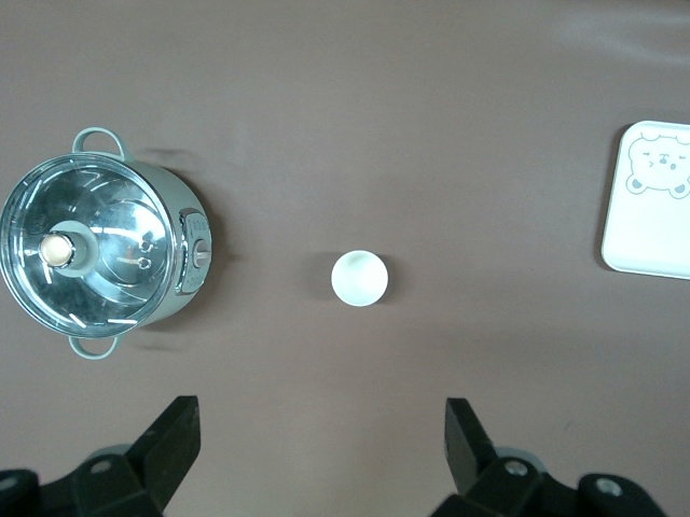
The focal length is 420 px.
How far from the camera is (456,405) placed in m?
0.150

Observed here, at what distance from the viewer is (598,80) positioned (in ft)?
1.991

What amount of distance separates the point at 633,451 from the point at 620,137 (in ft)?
1.603

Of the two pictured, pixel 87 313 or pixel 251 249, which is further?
pixel 251 249

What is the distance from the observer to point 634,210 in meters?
0.615

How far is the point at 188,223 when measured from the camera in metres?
0.560

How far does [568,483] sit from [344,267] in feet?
1.660

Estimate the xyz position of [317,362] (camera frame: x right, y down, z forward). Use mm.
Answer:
(-50, 160, 671)

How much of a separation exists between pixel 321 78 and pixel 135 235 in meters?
0.354

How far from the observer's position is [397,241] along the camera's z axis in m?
0.646

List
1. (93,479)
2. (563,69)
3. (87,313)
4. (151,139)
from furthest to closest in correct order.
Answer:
1. (151,139)
2. (563,69)
3. (87,313)
4. (93,479)

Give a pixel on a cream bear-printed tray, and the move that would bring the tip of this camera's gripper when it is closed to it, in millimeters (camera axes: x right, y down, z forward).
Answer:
(648, 232), offset (456, -108, 451)

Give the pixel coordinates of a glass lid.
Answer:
(97, 260)

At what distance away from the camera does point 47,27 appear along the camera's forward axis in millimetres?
646

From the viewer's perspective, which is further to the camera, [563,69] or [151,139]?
[151,139]

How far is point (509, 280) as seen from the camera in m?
0.641

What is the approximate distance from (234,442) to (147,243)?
0.360 metres

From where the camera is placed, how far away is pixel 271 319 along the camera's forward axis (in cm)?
66.9

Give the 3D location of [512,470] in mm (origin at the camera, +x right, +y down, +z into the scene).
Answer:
(41, 52, 103)
